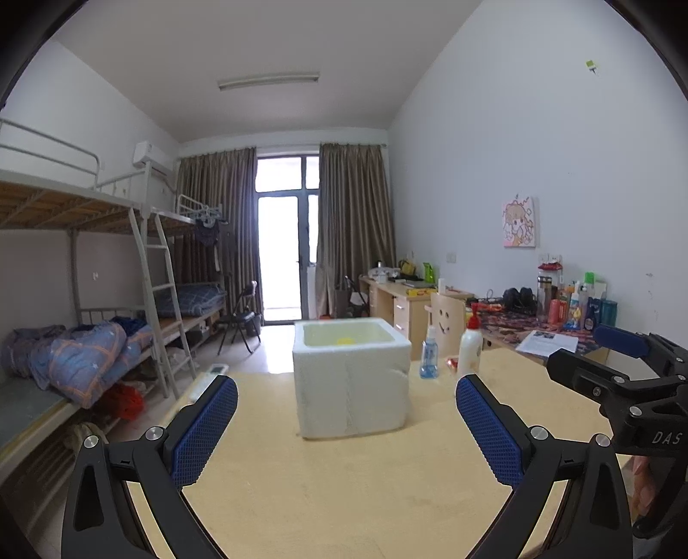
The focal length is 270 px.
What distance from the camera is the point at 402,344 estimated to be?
386mm

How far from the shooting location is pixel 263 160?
3.59m

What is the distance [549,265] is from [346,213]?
9.983 ft

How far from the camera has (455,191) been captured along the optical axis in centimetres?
202.7

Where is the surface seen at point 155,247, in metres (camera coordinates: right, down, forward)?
(-1.401, -0.383, 1.547)

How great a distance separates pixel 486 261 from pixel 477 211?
1.305ft

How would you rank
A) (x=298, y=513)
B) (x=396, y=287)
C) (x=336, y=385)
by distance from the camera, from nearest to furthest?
(x=298, y=513)
(x=336, y=385)
(x=396, y=287)

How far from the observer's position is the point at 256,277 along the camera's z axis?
3.70 metres

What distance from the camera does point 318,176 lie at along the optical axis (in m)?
3.61

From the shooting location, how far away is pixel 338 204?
364.8 cm

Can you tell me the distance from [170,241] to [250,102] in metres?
2.32

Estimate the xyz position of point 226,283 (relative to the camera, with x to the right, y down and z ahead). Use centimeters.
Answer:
(-173.1, -23.2, 355.9)

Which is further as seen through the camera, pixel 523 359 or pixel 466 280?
pixel 466 280

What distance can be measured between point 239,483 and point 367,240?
3.70m

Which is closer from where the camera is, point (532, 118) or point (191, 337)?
point (532, 118)

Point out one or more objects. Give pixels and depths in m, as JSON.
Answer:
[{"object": "white foam box", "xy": [350, 378], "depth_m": 0.377}, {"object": "wooden table", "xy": [344, 486], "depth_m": 0.289}]

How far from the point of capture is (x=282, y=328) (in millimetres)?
3747

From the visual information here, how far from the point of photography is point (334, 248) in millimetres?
3722
